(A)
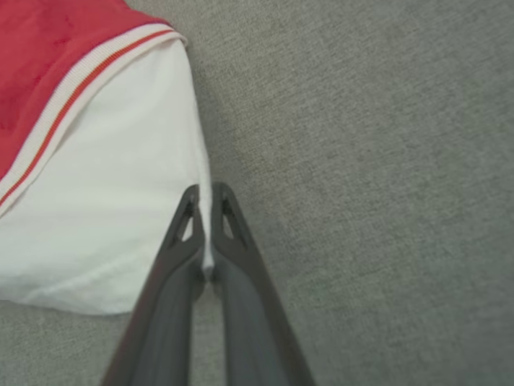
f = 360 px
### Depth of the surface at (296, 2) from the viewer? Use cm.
Approximately 15.4 centimeters

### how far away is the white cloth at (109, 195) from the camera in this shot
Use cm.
Approximately 12.9 centimeters

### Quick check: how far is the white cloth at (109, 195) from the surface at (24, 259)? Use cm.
Approximately 4.2 centimeters

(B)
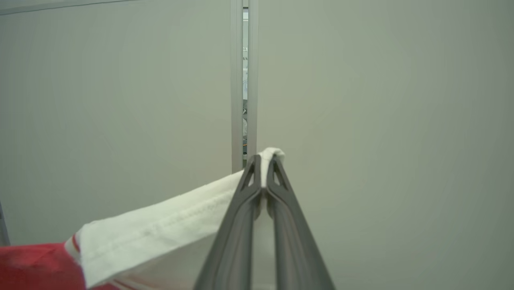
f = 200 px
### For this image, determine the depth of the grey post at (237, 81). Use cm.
Approximately 44.5 centimeters

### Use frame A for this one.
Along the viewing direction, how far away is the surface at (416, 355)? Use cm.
Approximately 11.8 centimeters

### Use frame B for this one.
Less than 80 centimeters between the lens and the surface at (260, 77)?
Yes

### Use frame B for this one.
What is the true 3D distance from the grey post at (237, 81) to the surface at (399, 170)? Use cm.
Approximately 41.9 centimeters

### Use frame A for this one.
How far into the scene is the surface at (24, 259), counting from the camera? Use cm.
Approximately 12.8 centimeters

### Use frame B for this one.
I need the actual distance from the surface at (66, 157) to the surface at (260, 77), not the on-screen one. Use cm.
Approximately 55.1 centimeters

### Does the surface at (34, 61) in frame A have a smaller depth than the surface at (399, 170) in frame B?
Yes

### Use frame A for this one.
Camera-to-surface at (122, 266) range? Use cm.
Approximately 11.9 centimeters

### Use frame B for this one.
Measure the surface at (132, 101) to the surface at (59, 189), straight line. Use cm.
Approximately 33.4 centimeters

